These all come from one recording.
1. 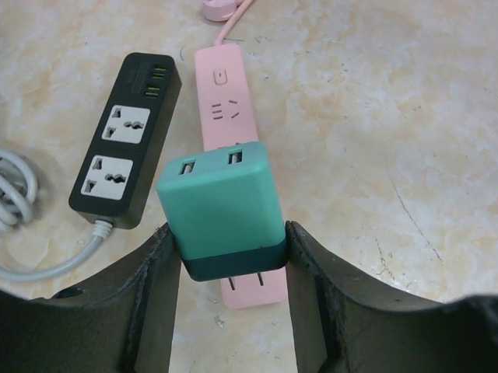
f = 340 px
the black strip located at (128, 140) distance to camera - 27.3 cm
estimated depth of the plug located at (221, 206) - 11.5 cm
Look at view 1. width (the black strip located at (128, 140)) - 5.5 cm
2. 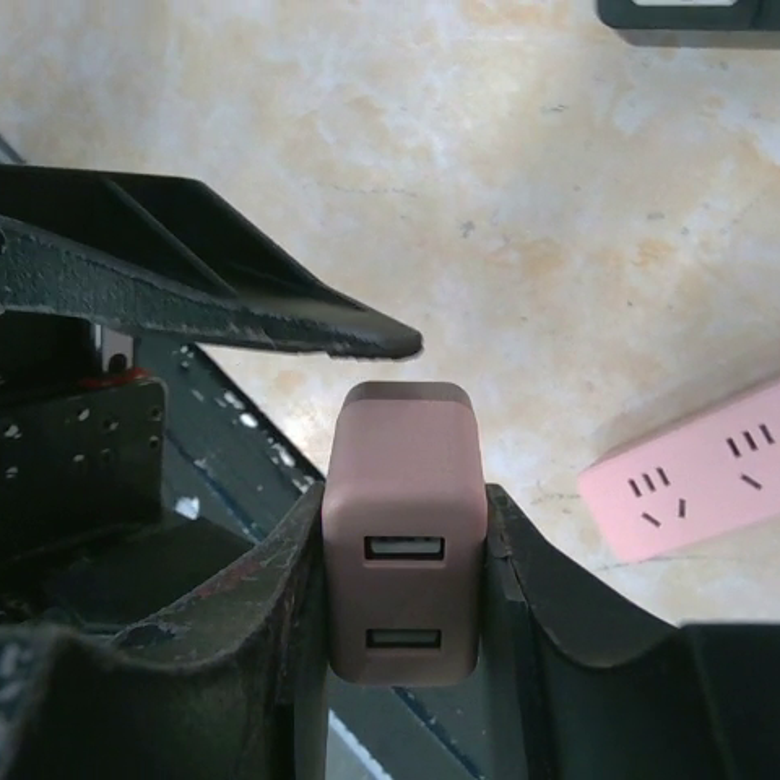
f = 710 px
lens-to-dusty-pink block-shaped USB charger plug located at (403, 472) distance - 11.1 cm
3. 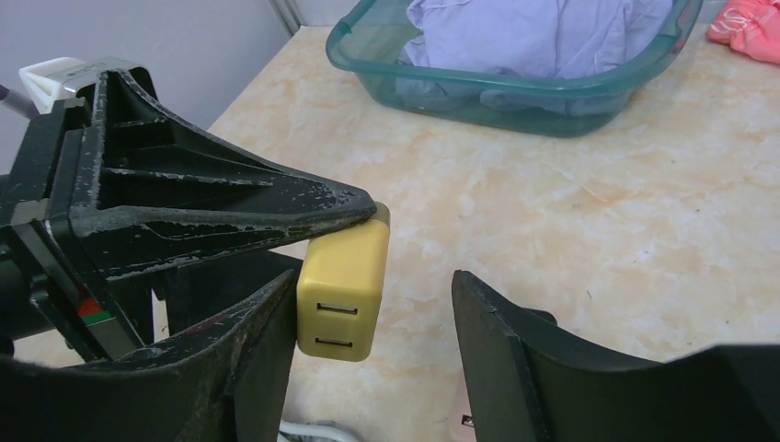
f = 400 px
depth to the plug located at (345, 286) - 11.6 cm
